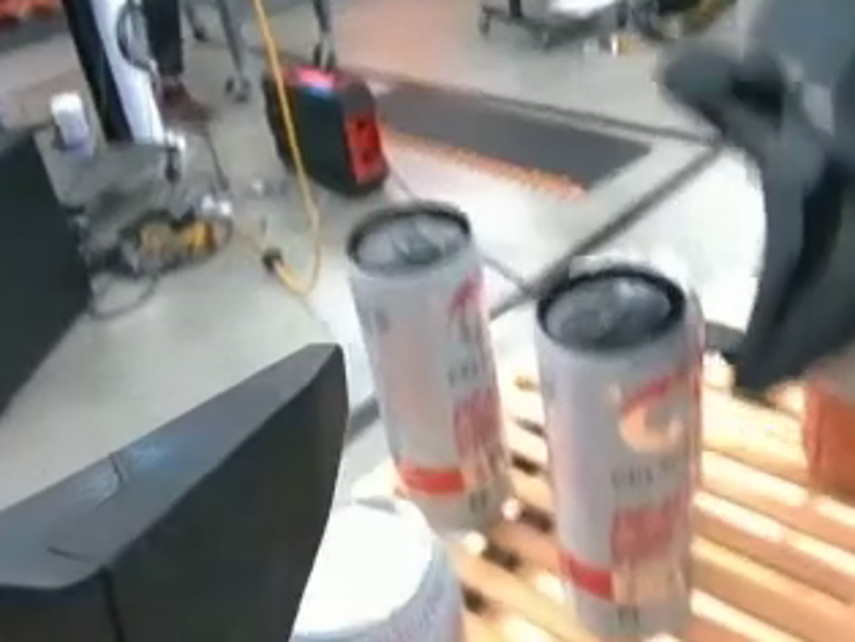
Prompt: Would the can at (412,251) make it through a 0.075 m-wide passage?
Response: Yes.

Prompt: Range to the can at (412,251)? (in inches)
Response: 14.5 in.

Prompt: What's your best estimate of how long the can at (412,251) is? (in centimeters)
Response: 15.7 cm.

